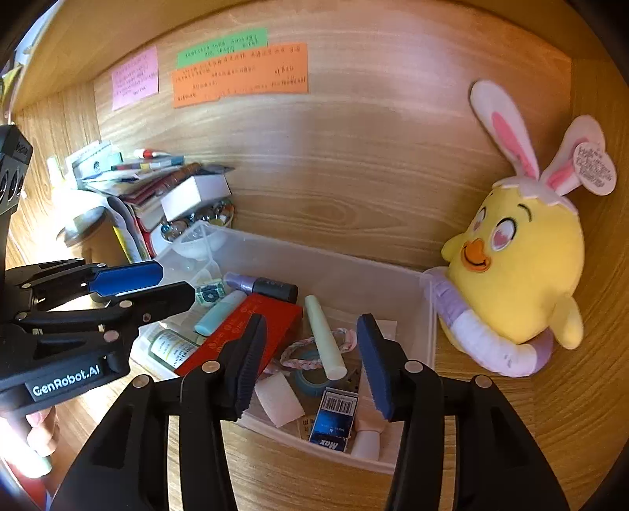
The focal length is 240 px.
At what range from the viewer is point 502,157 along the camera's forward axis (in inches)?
7.47

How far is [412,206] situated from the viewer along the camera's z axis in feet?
0.883

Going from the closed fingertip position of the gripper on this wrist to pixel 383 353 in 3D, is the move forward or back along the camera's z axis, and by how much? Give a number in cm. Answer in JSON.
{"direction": "back", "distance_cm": 4.5}

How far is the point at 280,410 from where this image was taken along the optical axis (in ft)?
0.492

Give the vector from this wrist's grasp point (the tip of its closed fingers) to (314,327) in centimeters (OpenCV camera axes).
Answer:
(0.3, 2.4, 8.3)

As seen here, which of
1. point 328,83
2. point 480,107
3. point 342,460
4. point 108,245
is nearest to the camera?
point 342,460

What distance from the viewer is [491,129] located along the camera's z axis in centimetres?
16.6

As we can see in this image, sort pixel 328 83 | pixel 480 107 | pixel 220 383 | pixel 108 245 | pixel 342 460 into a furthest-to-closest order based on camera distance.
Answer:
pixel 108 245 → pixel 328 83 → pixel 480 107 → pixel 342 460 → pixel 220 383

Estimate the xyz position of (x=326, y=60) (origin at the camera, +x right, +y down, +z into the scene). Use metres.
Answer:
(0.017, -0.212, 0.193)

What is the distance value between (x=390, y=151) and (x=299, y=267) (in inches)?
6.38

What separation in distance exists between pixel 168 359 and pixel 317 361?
0.124m

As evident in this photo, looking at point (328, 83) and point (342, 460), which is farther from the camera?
point (328, 83)

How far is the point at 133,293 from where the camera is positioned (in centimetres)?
10.0

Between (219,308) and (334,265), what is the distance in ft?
0.395

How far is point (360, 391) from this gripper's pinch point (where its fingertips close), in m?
0.092

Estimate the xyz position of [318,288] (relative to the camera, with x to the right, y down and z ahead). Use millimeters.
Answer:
(8, 29, 250)

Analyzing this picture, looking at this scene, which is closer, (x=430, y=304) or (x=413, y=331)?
(x=430, y=304)

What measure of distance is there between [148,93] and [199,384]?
423 millimetres

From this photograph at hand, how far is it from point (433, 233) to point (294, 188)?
0.619ft

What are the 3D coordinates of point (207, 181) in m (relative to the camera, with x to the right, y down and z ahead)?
(-0.132, -0.102, 0.281)

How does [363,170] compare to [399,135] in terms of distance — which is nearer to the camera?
[399,135]

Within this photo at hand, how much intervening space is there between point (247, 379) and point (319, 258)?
0.508 feet

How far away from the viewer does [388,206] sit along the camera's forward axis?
28.0 cm

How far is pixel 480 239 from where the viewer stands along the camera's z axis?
0.173m

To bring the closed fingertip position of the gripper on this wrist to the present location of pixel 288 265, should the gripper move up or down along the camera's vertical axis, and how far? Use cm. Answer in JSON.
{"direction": "up", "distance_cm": 3.2}

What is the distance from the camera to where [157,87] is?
0.243m

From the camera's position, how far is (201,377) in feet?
0.225
